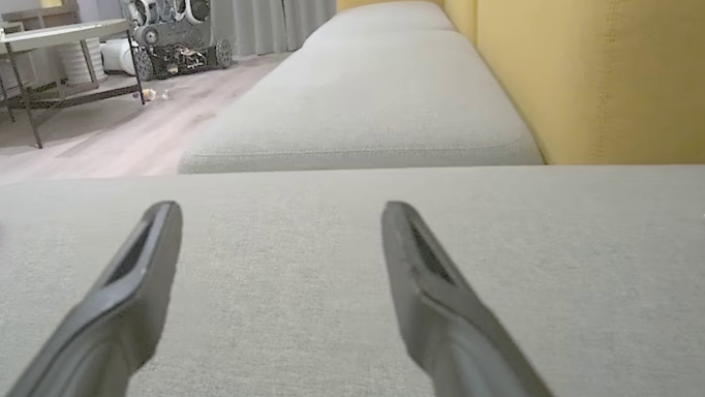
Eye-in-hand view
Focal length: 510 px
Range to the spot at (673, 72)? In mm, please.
It's 616 millimeters away.
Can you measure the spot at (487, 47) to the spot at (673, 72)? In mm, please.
~832 millimeters
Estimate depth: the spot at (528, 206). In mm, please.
I'd say 452 millimeters.
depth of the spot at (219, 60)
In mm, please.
About 3449 millimeters from the camera.
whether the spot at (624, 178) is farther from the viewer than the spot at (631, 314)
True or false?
true
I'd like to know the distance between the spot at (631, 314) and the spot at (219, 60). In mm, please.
Just about 3467 millimeters.
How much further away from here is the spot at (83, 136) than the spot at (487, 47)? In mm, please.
Close to 734 millimeters.
